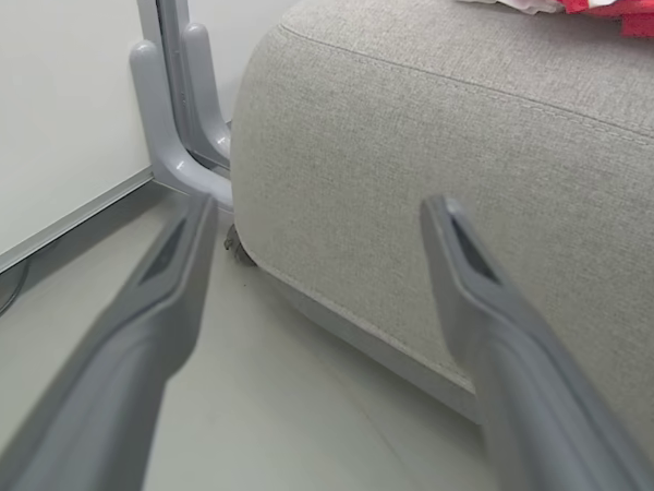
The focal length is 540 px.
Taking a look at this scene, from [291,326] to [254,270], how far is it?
9.9 cm

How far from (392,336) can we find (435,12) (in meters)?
0.250

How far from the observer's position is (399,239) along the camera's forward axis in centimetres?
37.4

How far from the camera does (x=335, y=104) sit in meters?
0.362

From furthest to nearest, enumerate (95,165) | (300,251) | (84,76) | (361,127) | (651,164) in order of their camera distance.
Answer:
1. (95,165)
2. (84,76)
3. (300,251)
4. (361,127)
5. (651,164)

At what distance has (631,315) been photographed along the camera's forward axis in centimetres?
29.4

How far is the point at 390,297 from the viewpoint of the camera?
41.4 centimetres

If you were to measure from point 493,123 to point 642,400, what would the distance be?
18.2cm

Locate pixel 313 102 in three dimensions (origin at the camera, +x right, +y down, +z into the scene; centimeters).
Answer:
(-0.9, -10.3, 37.4)

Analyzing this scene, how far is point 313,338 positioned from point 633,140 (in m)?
0.402

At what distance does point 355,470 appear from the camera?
19.47 inches

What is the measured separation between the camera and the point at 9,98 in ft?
1.653

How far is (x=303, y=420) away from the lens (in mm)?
528

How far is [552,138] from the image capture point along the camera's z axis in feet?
0.945

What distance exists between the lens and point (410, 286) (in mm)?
393

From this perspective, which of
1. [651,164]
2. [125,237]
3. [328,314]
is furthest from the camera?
[125,237]

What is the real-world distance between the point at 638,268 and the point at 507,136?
0.098 meters

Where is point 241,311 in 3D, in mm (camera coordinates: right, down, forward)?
(-96, 73, 625)

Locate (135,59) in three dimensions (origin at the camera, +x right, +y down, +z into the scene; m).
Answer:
(-0.222, -0.216, 0.599)

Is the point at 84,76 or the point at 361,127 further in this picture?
the point at 84,76

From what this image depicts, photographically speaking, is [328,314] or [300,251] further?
[328,314]

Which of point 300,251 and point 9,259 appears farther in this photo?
point 9,259

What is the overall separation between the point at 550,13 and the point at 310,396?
1.322 ft
